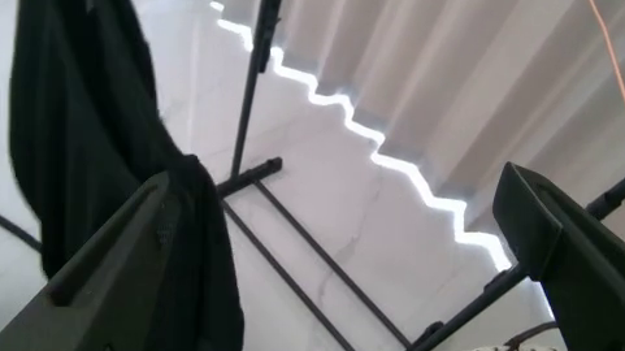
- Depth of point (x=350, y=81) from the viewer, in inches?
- Looks like 66.9 in.
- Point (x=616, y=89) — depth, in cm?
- Its depth is about 103.7 cm.
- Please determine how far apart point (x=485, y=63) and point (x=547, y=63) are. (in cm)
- Approximately 18.3 cm.
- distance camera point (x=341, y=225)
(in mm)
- About 1346 mm from the camera.
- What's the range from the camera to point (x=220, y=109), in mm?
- Roughly 1533 mm.
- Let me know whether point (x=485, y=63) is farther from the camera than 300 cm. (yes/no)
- no
